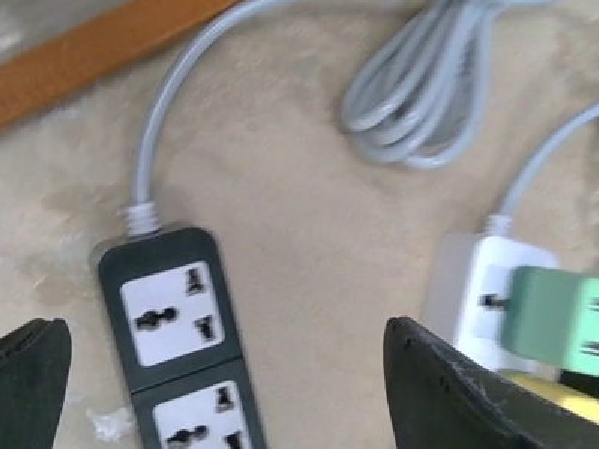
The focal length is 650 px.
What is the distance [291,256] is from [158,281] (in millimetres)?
75

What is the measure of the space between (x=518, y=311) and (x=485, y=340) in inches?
0.79

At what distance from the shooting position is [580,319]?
0.880 ft

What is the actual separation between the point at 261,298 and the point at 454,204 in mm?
112

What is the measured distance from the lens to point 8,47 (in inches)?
9.74

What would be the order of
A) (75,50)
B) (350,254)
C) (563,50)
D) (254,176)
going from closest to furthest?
(75,50)
(254,176)
(350,254)
(563,50)

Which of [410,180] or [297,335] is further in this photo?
[410,180]

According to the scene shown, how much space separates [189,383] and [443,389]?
16.6 centimetres

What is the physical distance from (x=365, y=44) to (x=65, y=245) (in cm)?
16.8

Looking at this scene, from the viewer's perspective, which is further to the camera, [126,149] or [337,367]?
[337,367]

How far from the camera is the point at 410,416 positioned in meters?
0.125

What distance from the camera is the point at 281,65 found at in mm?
295

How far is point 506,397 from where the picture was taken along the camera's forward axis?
0.319 feet

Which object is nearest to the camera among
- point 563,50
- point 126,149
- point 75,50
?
point 75,50

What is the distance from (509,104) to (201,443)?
23.1 centimetres

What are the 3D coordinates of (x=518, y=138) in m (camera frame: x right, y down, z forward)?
(0.115, -0.045, 0.349)

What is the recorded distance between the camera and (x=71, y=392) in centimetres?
26.1

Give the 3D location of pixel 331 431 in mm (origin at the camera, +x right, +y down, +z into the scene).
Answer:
(15, 99, 310)

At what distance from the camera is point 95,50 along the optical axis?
0.783ft

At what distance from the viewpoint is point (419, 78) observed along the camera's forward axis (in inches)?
11.47

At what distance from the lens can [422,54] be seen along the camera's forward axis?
29.5 centimetres

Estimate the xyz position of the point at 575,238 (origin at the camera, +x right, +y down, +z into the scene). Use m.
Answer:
(0.152, 0.008, 0.367)

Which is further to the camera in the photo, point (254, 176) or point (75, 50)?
point (254, 176)
